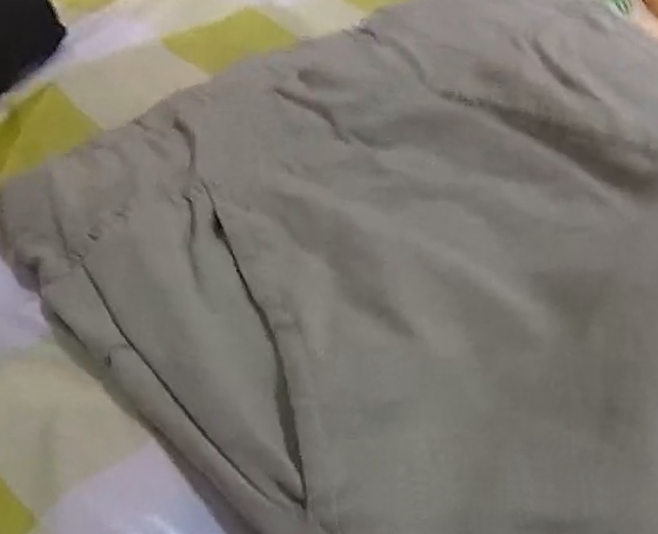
[INFO] point (148, 127) vs point (75, 202) depth delta: 4.3 centimetres.
[INFO] distance between point (350, 432) and point (330, 18): 25.6 centimetres.
[INFO] deeper object, point (330, 18) vs point (657, 154): Point (330, 18).
